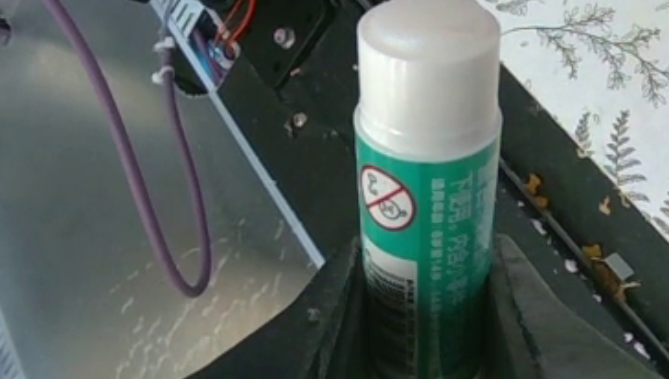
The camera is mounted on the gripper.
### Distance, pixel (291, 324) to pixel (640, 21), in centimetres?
31.2 cm

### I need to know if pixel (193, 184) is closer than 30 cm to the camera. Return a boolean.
false

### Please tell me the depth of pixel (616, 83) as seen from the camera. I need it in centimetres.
36.5 cm

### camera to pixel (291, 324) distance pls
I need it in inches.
4.0 in

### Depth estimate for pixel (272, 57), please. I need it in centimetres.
52.4 cm

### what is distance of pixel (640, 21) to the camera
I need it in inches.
14.0 in

